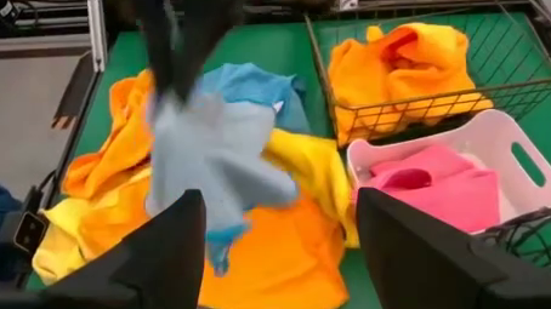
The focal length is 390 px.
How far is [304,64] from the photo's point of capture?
65.8 centimetres

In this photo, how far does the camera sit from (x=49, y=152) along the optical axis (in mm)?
1585

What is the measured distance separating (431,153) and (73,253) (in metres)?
0.421

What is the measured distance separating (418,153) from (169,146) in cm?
35.3

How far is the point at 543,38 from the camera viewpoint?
66.3 cm

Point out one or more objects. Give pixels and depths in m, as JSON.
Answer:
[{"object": "pale grey towel", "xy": [212, 165], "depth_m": 0.234}]

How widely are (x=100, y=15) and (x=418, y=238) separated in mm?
723

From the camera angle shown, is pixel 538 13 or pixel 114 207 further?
pixel 538 13

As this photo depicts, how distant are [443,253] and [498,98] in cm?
59.3

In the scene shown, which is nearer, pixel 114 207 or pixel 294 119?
pixel 114 207

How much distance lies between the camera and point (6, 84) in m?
1.848

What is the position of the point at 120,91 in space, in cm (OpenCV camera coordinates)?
(-22.9, -9.3, 56.5)

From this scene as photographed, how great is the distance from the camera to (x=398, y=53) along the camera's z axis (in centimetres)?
51.6

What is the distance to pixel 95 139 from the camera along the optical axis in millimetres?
583

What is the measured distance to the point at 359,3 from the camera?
0.713 metres

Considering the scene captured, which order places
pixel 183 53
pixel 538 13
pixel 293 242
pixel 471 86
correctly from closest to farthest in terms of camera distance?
pixel 183 53, pixel 293 242, pixel 471 86, pixel 538 13

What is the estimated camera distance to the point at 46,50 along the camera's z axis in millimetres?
1986

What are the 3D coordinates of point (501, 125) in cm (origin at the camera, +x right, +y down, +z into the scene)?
(26.1, -3.4, 47.8)
